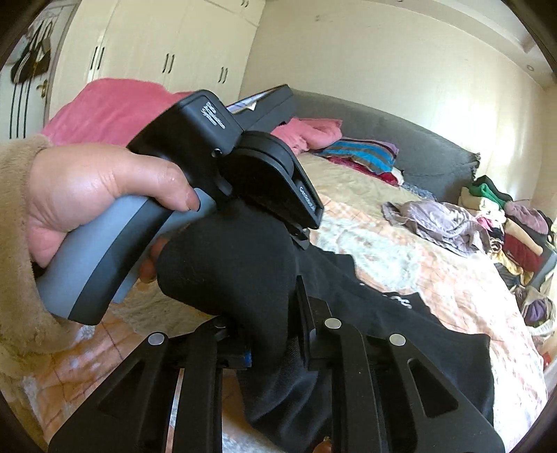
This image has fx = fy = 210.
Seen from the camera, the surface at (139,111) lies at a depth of 45.3 cm.
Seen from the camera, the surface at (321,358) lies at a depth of 6.3 cm.
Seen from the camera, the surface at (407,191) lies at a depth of 133.9 cm.
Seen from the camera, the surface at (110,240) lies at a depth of 7.6 cm.
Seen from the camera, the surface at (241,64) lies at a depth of 215.3 cm.
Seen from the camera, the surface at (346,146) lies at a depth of 156.1 cm.
